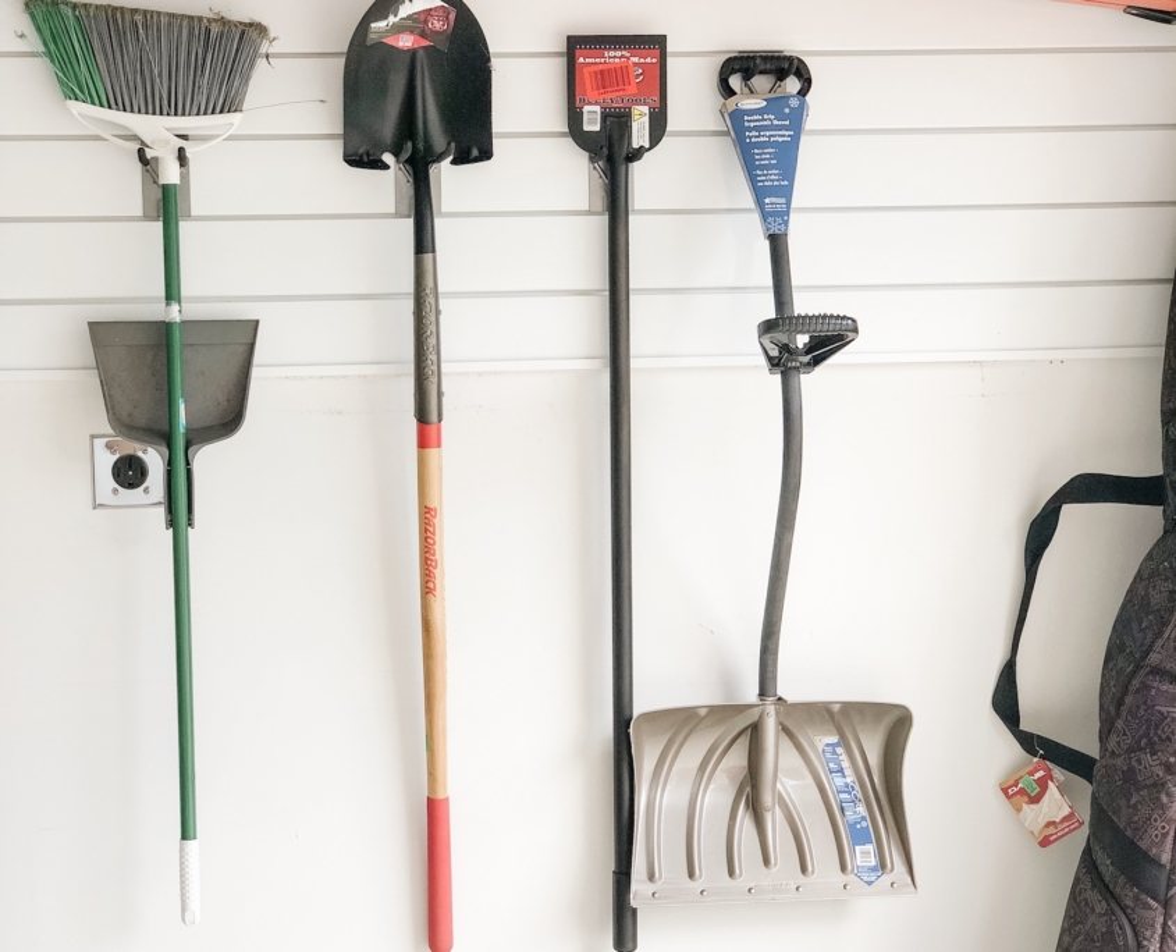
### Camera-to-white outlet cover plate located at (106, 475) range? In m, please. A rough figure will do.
~1.9 m

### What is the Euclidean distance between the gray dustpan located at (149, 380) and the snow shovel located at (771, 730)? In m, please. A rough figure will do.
~1.1 m

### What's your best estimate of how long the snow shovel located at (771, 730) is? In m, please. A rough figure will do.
~1.4 m

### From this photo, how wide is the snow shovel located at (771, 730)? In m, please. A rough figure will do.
~0.4 m

